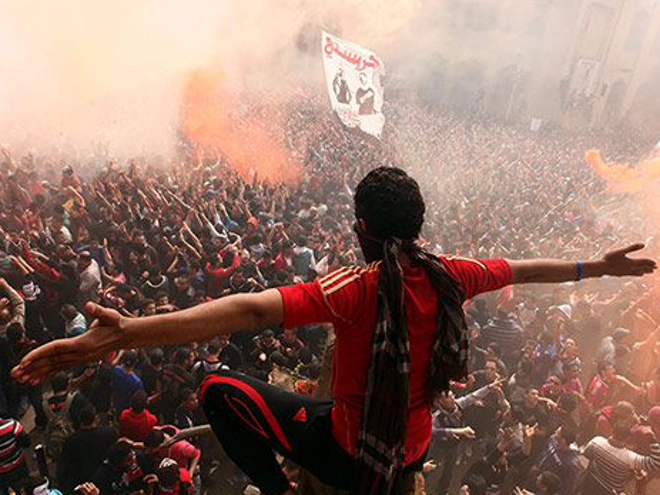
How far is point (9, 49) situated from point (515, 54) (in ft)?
109

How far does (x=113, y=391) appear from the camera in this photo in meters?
6.07

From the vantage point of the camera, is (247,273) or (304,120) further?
(304,120)

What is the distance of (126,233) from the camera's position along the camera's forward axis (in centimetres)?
854

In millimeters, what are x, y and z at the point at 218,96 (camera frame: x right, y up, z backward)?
(-4333, 5895, -19518)

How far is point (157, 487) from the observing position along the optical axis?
456 centimetres

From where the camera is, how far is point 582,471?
259 inches

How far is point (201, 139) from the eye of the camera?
16733 mm

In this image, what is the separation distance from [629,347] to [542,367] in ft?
6.78

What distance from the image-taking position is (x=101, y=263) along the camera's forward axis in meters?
8.15

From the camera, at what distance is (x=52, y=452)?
4.86 meters

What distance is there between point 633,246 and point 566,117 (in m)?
38.4

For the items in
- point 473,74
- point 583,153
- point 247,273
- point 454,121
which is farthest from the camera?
point 473,74

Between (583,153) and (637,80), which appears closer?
(583,153)

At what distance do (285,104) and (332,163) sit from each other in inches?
304

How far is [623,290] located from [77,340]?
1184 cm

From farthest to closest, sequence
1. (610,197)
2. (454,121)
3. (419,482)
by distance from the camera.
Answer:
1. (454,121)
2. (610,197)
3. (419,482)

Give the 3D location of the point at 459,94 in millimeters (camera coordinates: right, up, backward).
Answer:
(10270, 12109, -39641)

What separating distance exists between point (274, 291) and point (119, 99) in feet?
60.4

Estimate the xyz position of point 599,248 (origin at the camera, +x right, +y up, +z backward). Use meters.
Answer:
(6.95, -0.03, -12.97)

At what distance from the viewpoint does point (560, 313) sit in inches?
343

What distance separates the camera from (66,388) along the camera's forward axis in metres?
5.29

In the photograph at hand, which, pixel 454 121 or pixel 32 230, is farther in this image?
pixel 454 121
